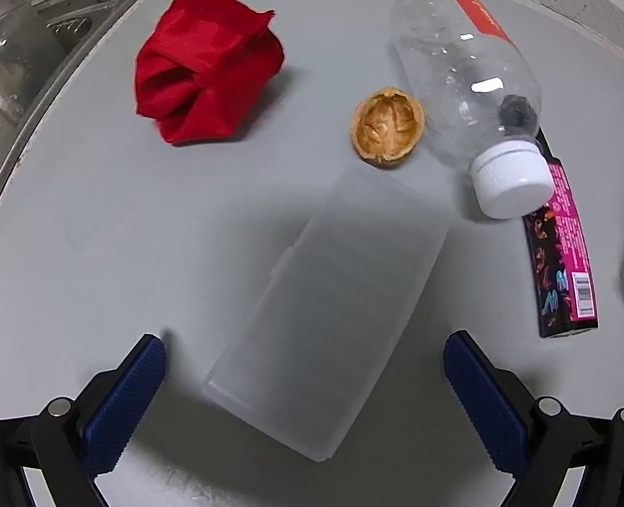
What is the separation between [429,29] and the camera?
4.69 inches

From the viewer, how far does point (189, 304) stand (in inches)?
4.68

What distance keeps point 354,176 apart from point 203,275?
75 mm

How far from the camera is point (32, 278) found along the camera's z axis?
11.9 centimetres

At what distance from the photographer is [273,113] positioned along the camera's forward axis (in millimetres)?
153

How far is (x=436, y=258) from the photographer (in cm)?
12.8

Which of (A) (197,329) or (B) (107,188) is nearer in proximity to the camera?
(A) (197,329)

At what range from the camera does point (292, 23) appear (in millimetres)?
186

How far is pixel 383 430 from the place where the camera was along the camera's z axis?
10.5cm

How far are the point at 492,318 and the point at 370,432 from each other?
0.066 metres

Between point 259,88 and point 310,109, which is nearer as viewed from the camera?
point 259,88

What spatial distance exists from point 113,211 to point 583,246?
0.689 ft

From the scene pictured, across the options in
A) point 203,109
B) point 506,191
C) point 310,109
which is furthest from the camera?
point 310,109

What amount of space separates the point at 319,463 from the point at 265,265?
0.076m

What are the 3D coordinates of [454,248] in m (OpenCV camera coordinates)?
(0.059, -0.002, 0.130)

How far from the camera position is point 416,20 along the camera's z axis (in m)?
0.127

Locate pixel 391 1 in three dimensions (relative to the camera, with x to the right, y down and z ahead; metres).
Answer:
(0.066, -0.199, 0.205)

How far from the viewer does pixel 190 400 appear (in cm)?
10.6

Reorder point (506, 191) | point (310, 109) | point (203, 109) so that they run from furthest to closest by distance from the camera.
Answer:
point (310, 109) > point (203, 109) > point (506, 191)

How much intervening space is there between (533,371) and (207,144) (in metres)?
0.178

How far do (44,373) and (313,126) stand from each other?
6.69 inches

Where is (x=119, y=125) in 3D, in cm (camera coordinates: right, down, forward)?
(-10.6, -7.0, 15.1)
